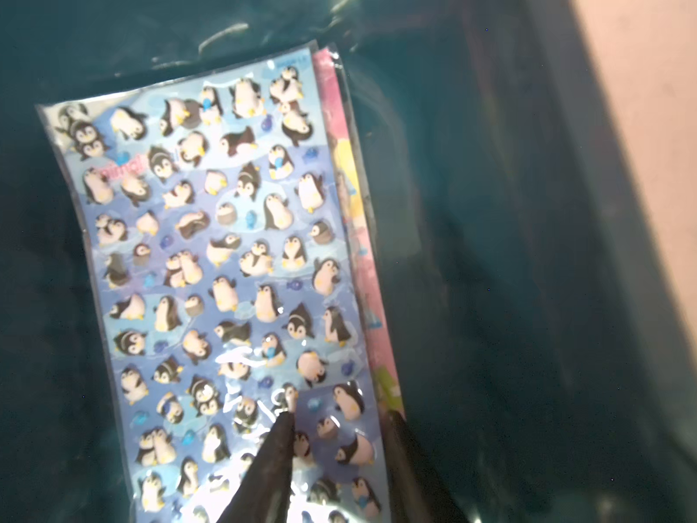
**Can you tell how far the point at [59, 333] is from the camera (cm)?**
~9.4 centimeters

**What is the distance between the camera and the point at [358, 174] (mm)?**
~99 millimeters

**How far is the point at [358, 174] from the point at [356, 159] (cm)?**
~0.5 centimeters

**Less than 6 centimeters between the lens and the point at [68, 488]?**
no

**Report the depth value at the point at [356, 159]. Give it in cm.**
~9.9 centimeters

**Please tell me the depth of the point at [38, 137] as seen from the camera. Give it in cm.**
~8.6 centimeters

